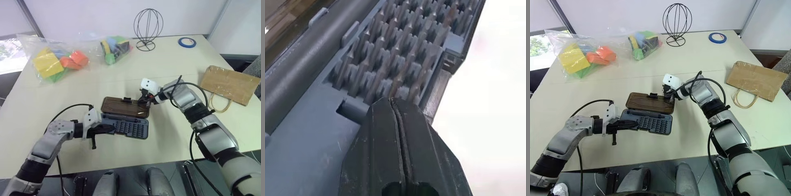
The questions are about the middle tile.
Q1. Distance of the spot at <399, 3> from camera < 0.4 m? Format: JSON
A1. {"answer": true}

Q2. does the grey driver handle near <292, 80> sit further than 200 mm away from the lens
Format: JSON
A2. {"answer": false}

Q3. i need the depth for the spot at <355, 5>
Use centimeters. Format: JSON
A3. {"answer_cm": 12.3}

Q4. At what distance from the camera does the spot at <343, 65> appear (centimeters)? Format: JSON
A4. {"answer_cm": 11.0}

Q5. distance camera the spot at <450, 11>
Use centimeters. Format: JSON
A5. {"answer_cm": 14.5}

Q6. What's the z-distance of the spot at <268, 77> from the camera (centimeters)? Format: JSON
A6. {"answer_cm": 9.3}

